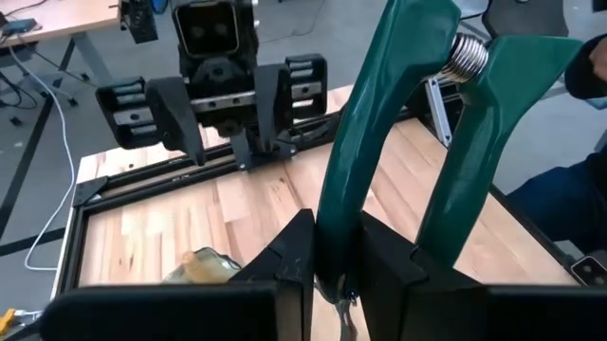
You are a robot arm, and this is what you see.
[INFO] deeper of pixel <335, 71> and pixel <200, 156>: Pixel <335, 71>.
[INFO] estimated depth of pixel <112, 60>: 278.6 centimetres.
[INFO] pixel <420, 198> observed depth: 56.3 centimetres.
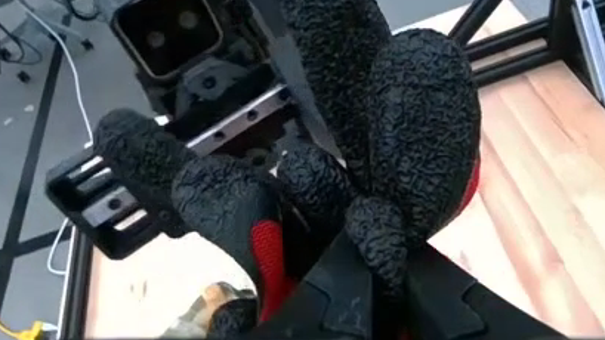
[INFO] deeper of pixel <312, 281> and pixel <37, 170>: Pixel <37, 170>.
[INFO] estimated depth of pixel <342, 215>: 10.6 centimetres.
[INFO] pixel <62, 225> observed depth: 198.8 centimetres.
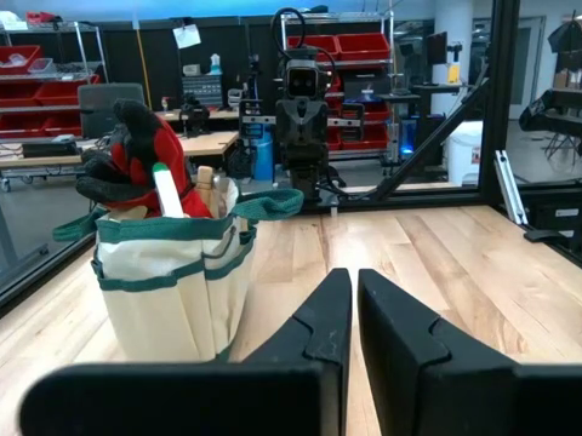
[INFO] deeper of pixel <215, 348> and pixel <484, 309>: Pixel <484, 309>.
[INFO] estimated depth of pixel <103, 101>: 306.0 centimetres.
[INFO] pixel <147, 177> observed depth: 37.9 centimetres.
